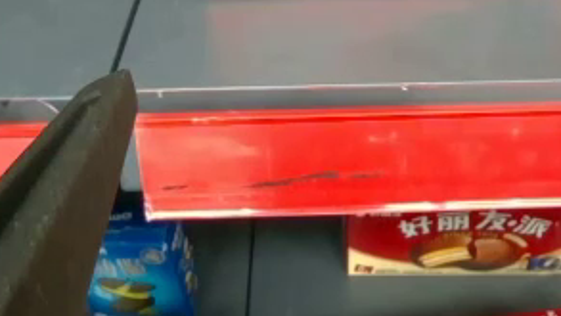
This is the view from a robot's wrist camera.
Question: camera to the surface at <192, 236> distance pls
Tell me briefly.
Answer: Estimated at 68.6 centimeters.

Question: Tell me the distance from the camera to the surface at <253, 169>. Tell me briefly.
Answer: The surface at <253, 169> sits about 24.2 centimeters away.

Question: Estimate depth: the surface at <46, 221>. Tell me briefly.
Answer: 8.8 centimeters from the camera.

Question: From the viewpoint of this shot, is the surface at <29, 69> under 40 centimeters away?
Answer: yes

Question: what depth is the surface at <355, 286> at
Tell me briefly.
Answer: Its depth is about 63.9 centimeters.

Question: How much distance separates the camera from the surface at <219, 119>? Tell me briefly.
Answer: Close to 23.4 centimeters.

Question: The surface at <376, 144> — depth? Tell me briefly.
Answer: Close to 23.4 centimeters.

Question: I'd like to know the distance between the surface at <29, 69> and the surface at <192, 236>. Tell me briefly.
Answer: Around 45.0 centimeters.

